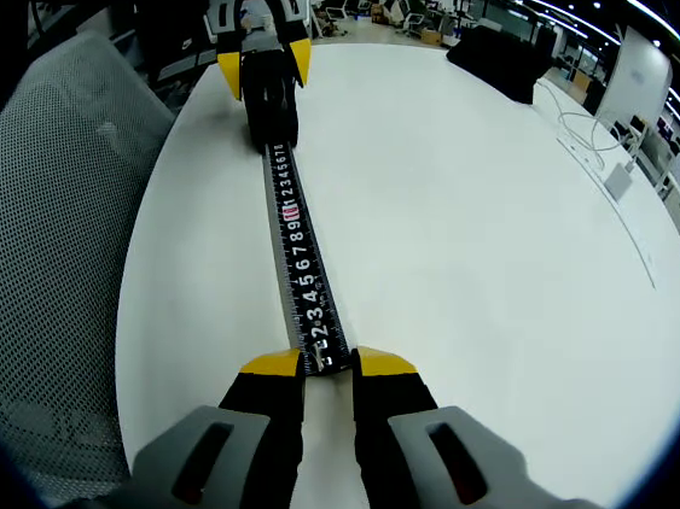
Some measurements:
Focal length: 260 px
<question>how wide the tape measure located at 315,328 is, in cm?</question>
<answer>It's about 2.6 cm across.</answer>
